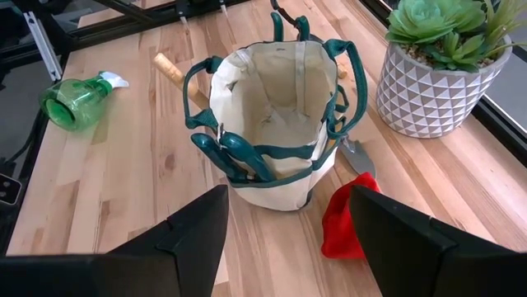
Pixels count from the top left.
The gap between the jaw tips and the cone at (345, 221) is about 198 mm.
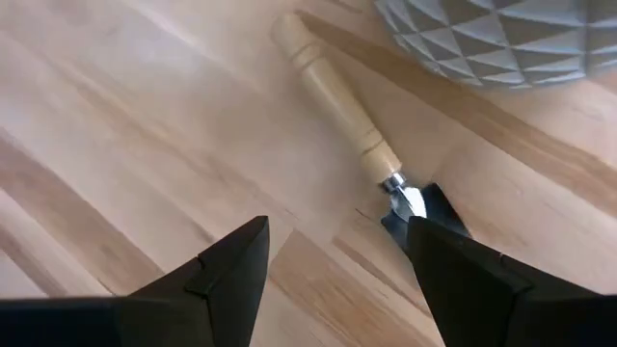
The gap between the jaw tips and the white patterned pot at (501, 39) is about 73 mm.
